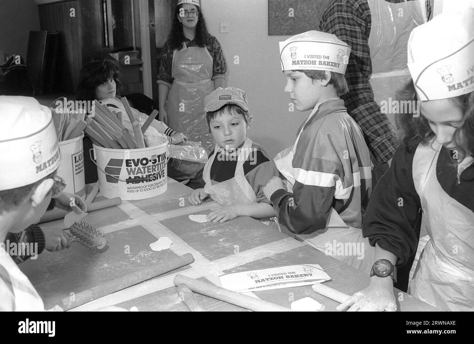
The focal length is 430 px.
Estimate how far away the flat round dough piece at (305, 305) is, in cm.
87.5
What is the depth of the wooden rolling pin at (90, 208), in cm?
142.2
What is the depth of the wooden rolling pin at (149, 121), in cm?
162.6
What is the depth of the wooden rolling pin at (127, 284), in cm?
95.8
